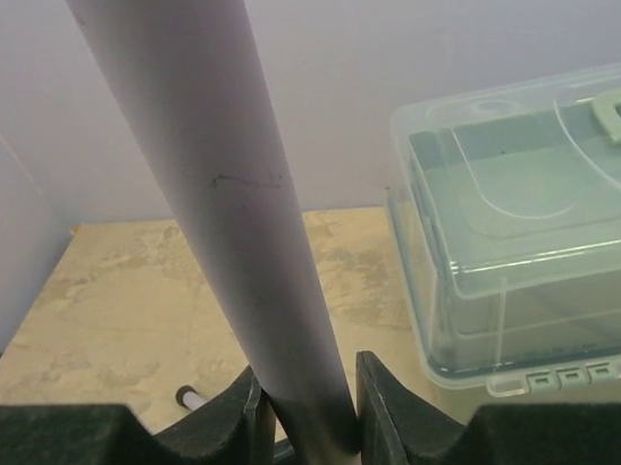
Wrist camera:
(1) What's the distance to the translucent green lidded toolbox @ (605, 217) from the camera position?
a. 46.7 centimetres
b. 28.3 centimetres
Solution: b.
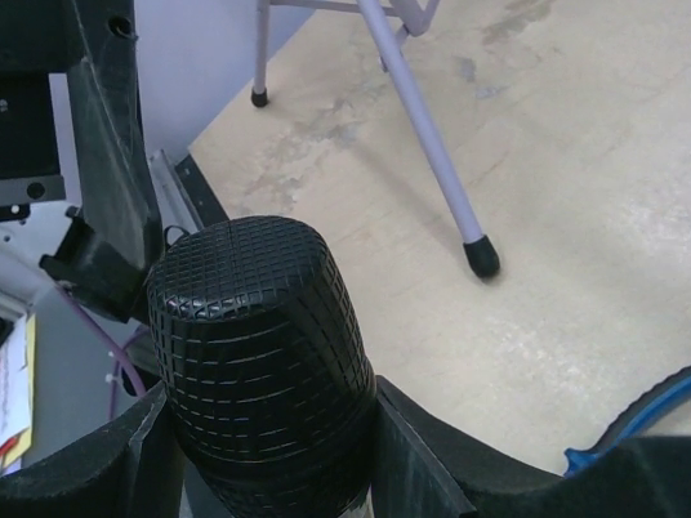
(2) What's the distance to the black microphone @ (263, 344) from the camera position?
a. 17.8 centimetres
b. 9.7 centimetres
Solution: b.
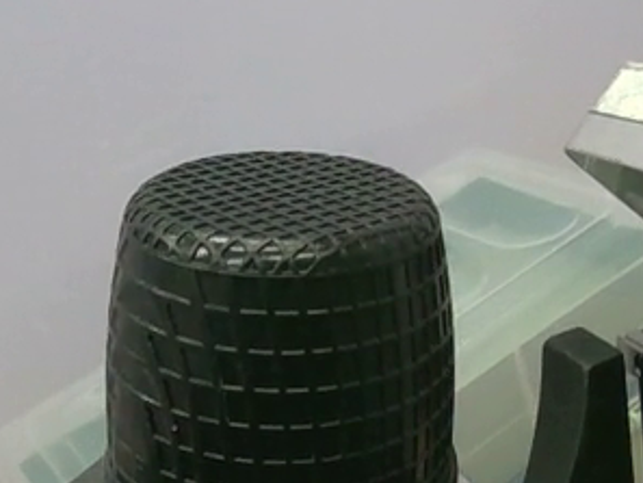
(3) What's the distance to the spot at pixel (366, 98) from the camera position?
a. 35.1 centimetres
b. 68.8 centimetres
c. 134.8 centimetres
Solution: b.
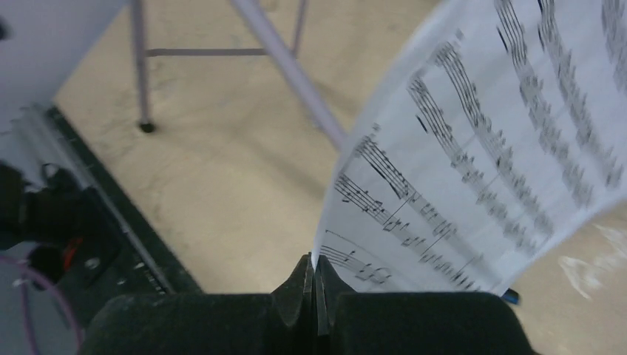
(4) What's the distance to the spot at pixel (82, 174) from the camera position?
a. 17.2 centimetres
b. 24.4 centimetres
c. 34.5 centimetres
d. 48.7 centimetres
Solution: d.
